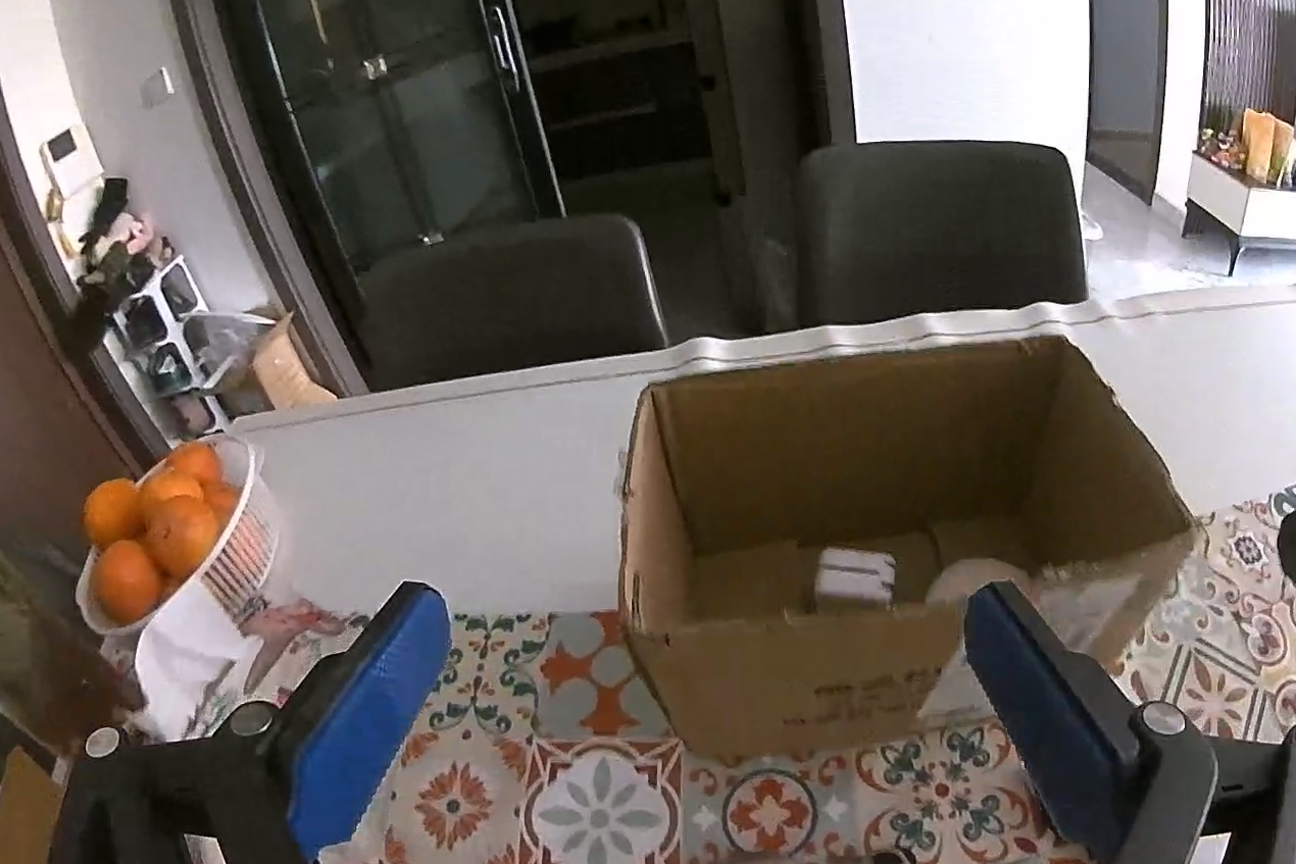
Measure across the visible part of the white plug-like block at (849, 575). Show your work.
Physical span ≈ 4.3 cm
Endpoints: (816, 574), (894, 578)
Apparent span = sqrt((894 - 816)^2 + (578 - 574)^2) = 78 px
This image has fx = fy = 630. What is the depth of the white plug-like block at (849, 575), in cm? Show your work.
Distance from the camera = focal length * physical span / apparent span = 630 * 4.3 / 78 = 34.7 cm
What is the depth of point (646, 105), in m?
2.911
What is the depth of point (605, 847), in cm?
27.3
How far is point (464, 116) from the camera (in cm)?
131.1
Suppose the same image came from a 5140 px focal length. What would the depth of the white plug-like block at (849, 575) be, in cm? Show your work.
Distance from the camera = focal length * physical span / apparent span = 5140 * 4.3 / 78 = 283.4 cm
